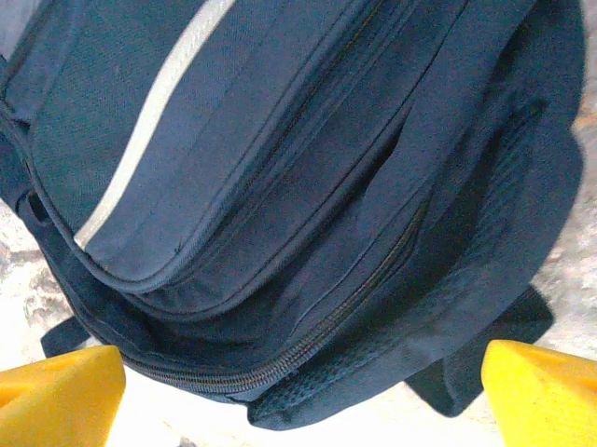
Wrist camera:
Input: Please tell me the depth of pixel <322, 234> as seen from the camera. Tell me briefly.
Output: Relative to the camera, pixel <322, 234> sits at a depth of 6.0 in.
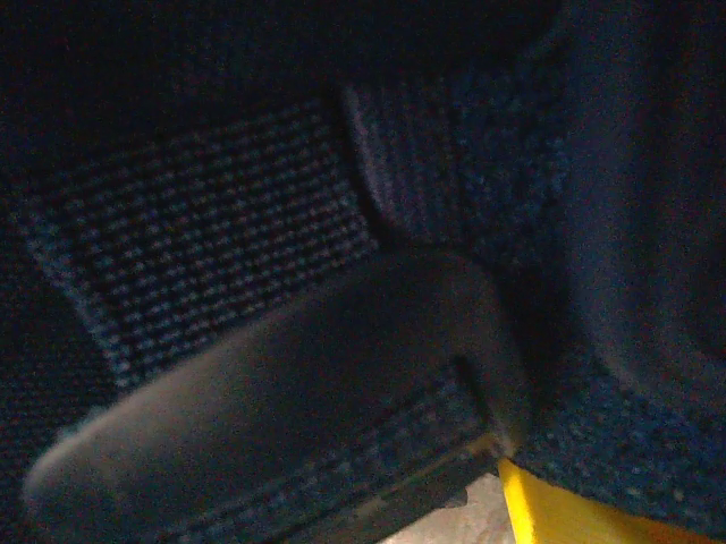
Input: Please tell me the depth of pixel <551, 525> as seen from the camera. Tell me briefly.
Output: Relative to the camera, pixel <551, 525> sits at a depth of 2.7 in.
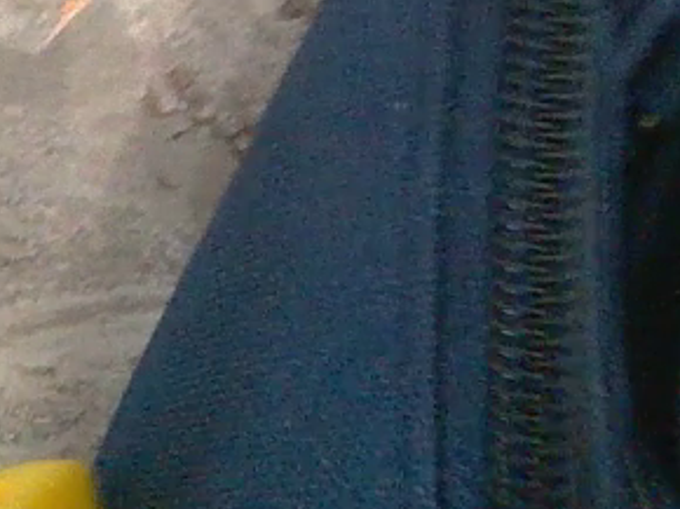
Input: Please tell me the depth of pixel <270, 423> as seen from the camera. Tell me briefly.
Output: Relative to the camera, pixel <270, 423> sits at a depth of 3.5 in.
